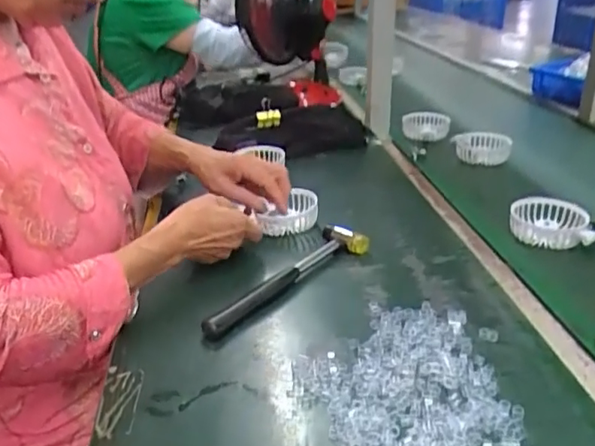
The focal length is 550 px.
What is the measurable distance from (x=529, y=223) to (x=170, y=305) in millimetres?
443

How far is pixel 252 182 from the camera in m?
0.72

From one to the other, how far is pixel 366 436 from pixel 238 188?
15.03 inches

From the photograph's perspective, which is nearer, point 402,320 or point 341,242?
point 402,320

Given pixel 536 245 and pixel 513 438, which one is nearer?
pixel 513 438

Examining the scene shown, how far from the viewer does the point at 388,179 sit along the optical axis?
0.86 metres

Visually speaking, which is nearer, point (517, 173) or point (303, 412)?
point (303, 412)

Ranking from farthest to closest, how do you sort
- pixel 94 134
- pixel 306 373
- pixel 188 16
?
pixel 188 16, pixel 94 134, pixel 306 373

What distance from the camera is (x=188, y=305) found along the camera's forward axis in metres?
0.57

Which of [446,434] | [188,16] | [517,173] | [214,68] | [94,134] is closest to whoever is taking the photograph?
[446,434]

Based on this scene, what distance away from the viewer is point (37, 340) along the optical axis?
0.49 meters

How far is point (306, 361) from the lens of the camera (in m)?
0.51

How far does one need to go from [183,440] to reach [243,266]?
0.24 m

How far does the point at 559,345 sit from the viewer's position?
0.52 meters

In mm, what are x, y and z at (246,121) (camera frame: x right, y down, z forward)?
(-85, -168, 911)

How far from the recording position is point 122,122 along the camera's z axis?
80.2 cm

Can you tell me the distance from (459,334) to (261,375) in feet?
0.63

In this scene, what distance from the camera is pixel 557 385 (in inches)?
18.50

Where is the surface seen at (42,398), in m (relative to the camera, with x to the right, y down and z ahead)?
(-0.280, 0.193, 0.599)

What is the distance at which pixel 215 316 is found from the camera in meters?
0.55

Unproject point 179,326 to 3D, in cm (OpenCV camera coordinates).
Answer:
(-11.9, 10.5, 55.7)

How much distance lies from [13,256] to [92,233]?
0.10 m

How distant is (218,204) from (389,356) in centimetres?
25.6
